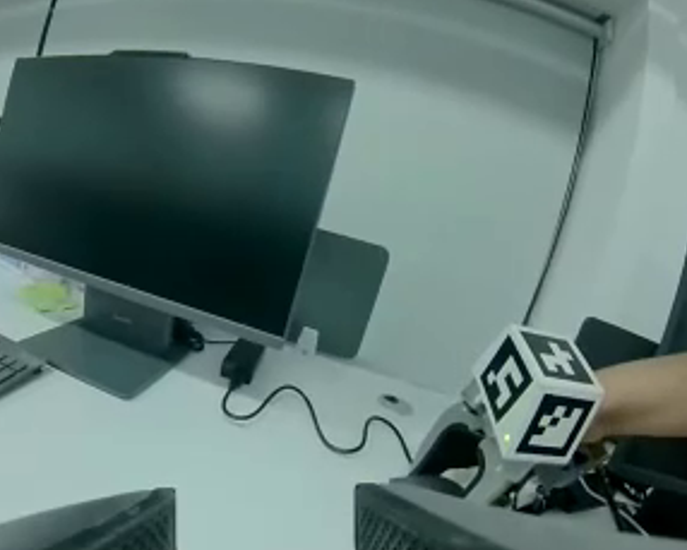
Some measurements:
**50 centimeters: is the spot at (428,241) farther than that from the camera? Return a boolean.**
True

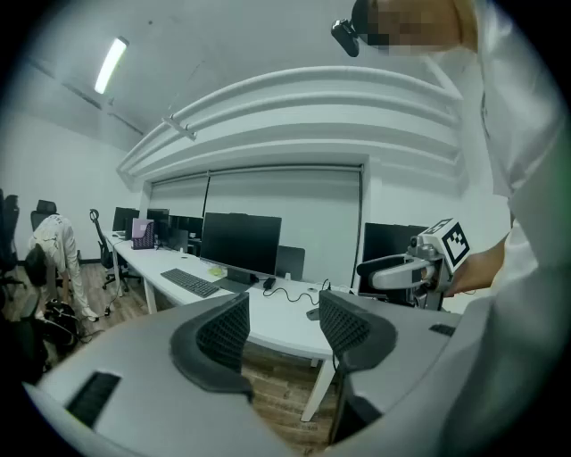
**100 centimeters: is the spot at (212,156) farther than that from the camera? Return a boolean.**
True

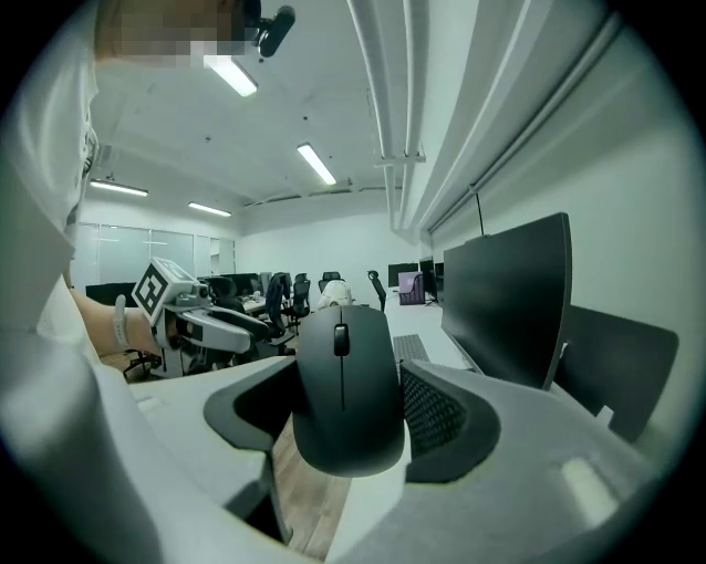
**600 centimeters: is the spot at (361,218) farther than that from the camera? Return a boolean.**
False

